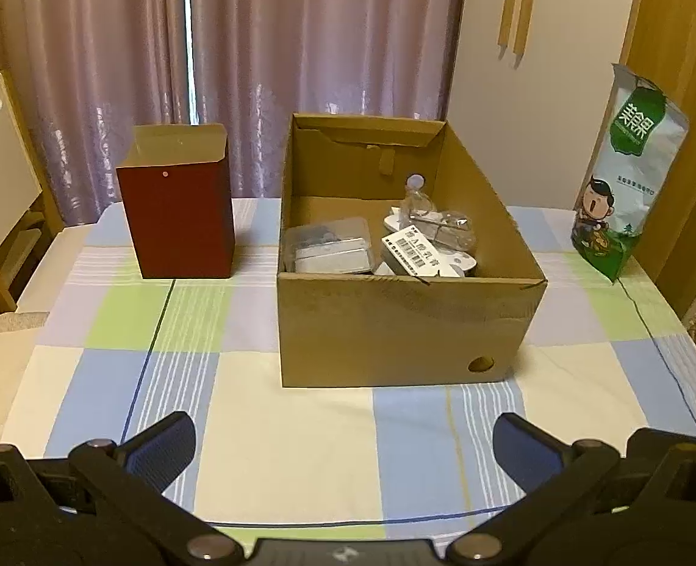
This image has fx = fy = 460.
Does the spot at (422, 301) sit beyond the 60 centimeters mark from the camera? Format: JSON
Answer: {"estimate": false}
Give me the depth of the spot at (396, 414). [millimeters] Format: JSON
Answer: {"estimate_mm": 379}
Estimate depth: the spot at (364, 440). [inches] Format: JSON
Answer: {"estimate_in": 14.1}
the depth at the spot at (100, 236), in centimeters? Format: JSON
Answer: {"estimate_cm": 53.7}
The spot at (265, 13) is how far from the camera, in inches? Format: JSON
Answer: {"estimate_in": 45.6}
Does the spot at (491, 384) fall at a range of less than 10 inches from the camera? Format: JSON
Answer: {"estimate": false}
